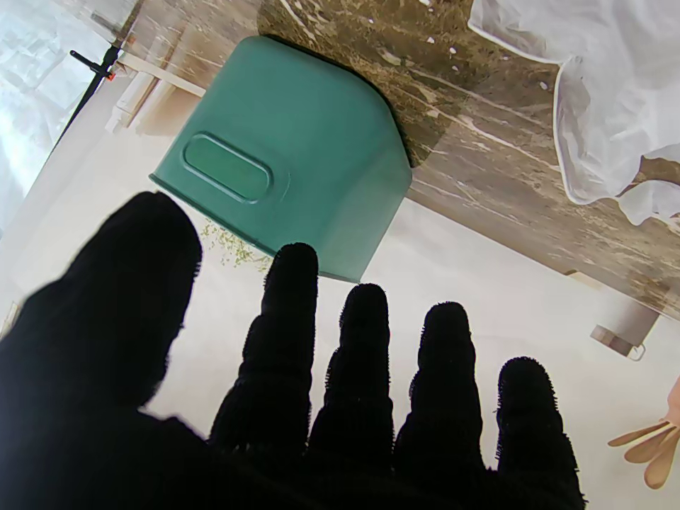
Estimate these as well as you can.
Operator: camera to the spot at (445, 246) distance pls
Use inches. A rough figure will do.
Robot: 24 in
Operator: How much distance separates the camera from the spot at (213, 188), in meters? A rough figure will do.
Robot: 0.28 m
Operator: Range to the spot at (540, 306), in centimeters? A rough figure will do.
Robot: 55 cm
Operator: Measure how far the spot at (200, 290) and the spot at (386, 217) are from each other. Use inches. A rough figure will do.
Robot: 19 in
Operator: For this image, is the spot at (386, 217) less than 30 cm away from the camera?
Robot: No
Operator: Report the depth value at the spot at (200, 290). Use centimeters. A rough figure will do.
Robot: 78 cm
